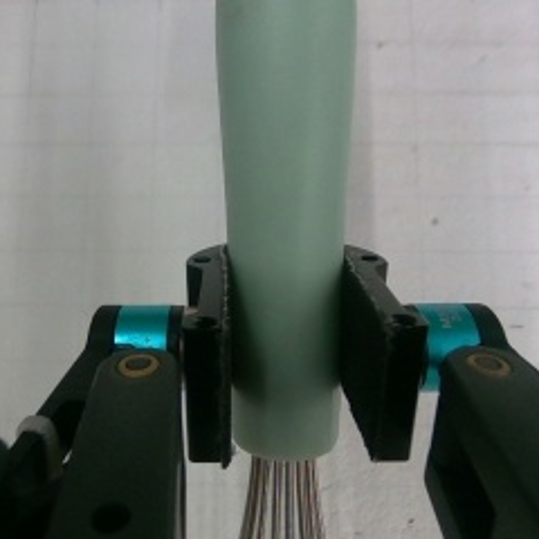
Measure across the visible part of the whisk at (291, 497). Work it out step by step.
Real size ≈ 1.5 cm
Opposite edges: (248, 497), (317, 497)
Size in the image = 317 − 248 = 69 px
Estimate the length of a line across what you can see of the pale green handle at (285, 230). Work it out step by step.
Real size ≈ 2.1 cm
Opposite edges: (230, 230), (342, 230)
Size in the image = 342 − 230 = 112 px
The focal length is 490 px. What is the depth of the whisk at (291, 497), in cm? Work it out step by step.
Distance from the camera = focal length × real size ÷ size in the image = 490 × 1.5 ÷ 69 = 10.7 cm
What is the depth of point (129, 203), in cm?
17.4
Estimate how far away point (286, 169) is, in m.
0.09
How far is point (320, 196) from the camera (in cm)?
8.7
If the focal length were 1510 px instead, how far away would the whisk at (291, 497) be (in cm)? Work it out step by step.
Distance from the camera = focal length × real size ÷ size in the image = 1510 × 1.5 ÷ 69 = 32.8 cm
